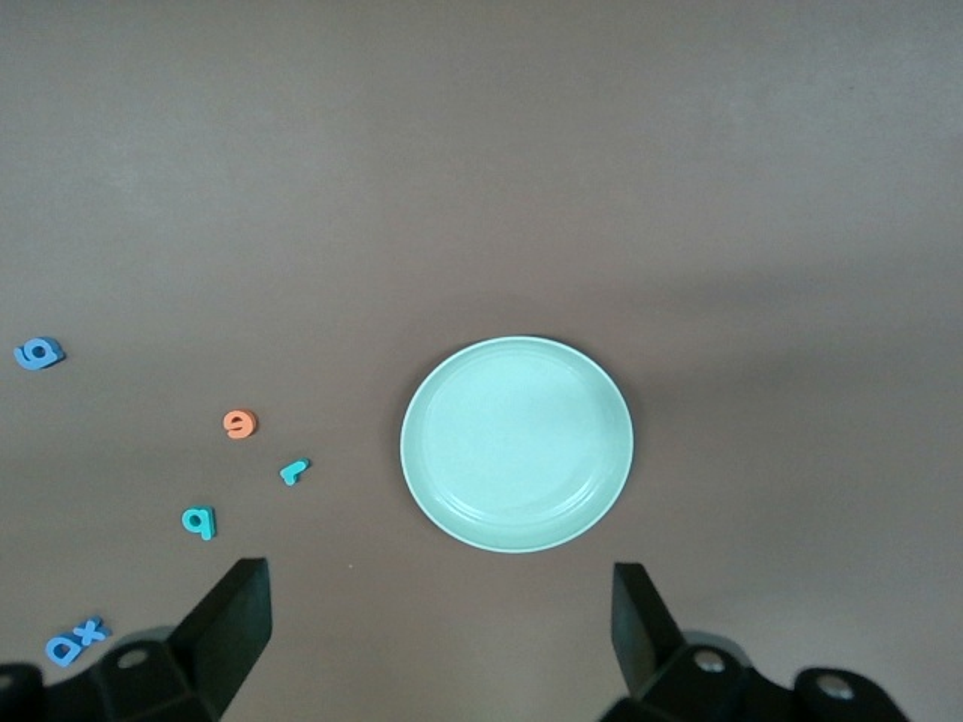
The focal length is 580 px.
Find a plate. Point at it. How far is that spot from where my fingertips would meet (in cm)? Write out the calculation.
Where the fingertips would meet: at (446, 575), depth ~ 16.4 cm
Plate: at (516, 429), depth ~ 51.4 cm
Ahead = object depth - fingertip depth = 51.4 - 16.4 = 35.0 cm
Right of the fingertips ~ 3.9 cm
Down from the fingertips ~ -0.2 cm
Distance = sqrt(ahead**2 + right**2 + down**2) = sqrt(35.0**2 + 3.9**2 + (-0.2)**2) = 35.2 cm
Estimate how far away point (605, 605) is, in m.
0.56
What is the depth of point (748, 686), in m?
0.10
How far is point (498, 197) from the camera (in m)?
0.47
